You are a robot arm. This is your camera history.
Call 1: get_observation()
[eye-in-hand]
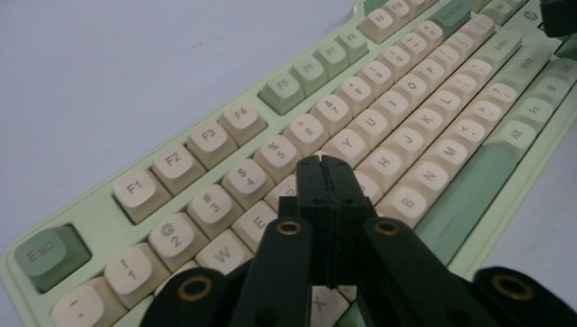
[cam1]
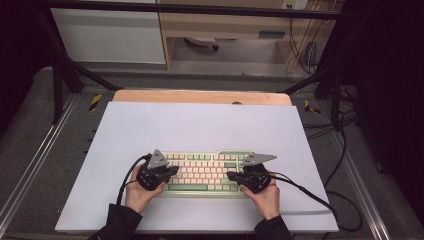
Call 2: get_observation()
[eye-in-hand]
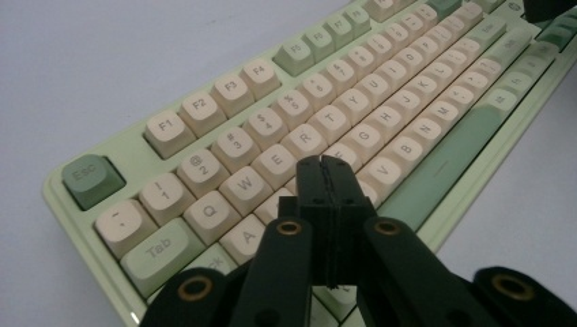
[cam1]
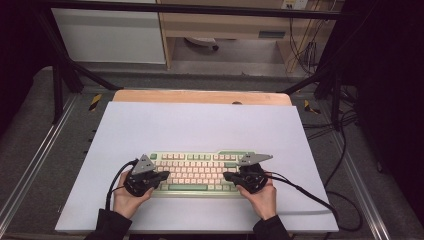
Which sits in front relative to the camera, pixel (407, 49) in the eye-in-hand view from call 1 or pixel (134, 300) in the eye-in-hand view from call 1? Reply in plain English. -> Pixel (134, 300) in the eye-in-hand view from call 1 is closer.
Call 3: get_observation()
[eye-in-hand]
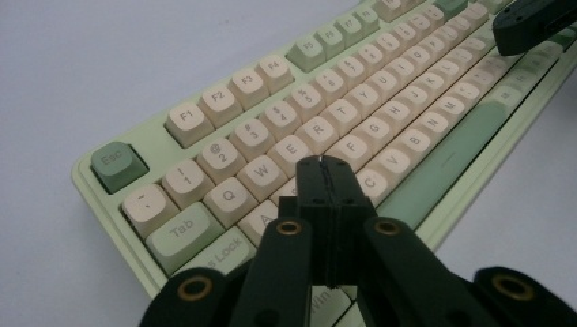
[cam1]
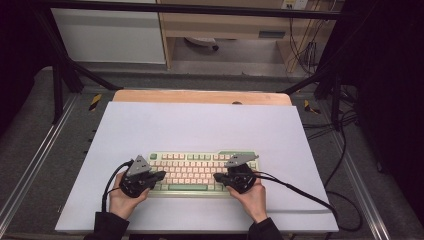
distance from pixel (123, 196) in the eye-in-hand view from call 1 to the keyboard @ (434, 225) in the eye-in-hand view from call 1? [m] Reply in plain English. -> It's about 0.130 m.
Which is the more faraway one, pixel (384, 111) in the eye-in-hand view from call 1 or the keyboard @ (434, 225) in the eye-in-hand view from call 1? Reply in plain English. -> pixel (384, 111) in the eye-in-hand view from call 1
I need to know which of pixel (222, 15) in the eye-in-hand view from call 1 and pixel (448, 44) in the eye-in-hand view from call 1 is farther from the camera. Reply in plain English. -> That's pixel (222, 15) in the eye-in-hand view from call 1.
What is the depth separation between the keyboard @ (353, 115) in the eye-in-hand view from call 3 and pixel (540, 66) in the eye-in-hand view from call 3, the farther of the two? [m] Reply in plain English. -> Looks like 0.035 m.
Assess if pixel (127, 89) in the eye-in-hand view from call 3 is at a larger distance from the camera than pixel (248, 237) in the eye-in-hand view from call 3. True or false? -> True
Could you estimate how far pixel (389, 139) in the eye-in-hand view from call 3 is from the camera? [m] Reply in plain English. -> Roughly 0.157 m.
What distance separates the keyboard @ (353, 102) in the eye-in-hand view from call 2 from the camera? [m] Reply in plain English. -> That's 0.160 m.
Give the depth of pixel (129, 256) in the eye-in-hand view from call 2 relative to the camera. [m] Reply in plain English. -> 0.110 m, roughly.
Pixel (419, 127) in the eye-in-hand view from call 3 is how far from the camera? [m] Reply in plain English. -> Looks like 0.160 m.
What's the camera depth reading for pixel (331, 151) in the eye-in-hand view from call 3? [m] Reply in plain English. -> 0.148 m from the camera.
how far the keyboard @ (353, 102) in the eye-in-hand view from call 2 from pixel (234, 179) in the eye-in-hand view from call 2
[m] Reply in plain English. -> The distance is about 0.076 m.
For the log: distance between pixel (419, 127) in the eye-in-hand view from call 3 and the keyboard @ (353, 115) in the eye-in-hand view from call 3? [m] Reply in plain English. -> Looks like 0.037 m.
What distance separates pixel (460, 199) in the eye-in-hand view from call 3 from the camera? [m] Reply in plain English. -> It's 0.143 m away.
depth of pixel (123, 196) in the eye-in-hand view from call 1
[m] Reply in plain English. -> The depth is 0.120 m.
